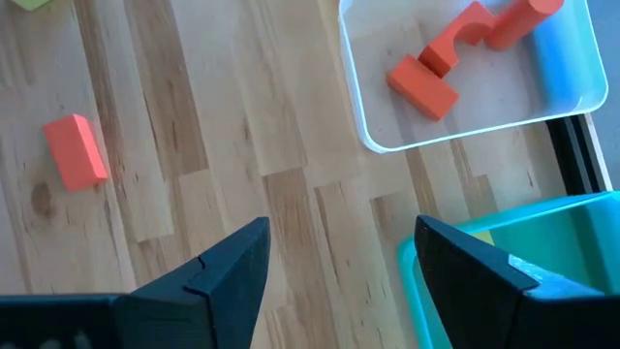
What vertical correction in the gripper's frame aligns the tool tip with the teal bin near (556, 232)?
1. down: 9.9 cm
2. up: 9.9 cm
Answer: 1. down: 9.9 cm
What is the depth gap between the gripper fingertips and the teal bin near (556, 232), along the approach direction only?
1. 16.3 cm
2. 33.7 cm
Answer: 1. 16.3 cm
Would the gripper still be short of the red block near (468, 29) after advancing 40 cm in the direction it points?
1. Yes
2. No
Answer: 2. No
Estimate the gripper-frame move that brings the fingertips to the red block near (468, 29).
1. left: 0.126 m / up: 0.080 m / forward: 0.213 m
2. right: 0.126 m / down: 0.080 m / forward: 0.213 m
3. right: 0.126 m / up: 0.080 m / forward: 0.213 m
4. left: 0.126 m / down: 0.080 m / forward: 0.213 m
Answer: 3. right: 0.126 m / up: 0.080 m / forward: 0.213 m
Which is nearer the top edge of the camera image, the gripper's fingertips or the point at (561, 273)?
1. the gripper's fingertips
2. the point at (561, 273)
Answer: 1. the gripper's fingertips
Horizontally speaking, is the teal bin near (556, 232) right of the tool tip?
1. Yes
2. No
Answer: 1. Yes
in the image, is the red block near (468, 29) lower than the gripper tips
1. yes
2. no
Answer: 2. no
